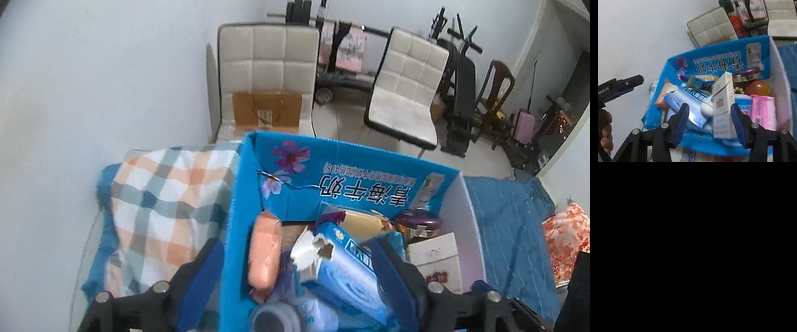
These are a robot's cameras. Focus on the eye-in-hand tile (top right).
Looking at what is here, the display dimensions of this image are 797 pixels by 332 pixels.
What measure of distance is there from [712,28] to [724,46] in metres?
0.686

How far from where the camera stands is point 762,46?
0.681ft

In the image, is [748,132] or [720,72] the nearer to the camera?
[748,132]

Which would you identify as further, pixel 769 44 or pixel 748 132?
pixel 769 44

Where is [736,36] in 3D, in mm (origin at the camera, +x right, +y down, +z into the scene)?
(335, -395, 796)

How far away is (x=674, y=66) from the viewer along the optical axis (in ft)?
1.229

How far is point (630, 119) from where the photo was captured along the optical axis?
0.516 m

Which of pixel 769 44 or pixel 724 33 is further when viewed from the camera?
pixel 724 33

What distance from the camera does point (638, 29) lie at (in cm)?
57.9

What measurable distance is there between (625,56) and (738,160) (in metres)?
0.750

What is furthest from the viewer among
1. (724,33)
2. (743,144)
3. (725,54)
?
(724,33)

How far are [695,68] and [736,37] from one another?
0.671m

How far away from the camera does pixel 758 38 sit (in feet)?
0.657

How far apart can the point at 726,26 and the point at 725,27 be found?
0.013 m

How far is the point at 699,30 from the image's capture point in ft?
2.907

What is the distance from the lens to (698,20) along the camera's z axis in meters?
0.805

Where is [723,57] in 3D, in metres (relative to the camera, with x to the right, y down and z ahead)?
(0.072, -0.067, 0.278)

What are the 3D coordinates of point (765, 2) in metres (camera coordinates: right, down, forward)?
(0.691, -0.837, 0.652)

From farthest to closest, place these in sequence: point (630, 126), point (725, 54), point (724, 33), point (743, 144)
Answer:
point (724, 33), point (630, 126), point (725, 54), point (743, 144)

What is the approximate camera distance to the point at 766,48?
0.670 feet

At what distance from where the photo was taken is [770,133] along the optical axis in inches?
2.29

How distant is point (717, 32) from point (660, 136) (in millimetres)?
933

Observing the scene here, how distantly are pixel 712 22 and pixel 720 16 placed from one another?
9.7 centimetres
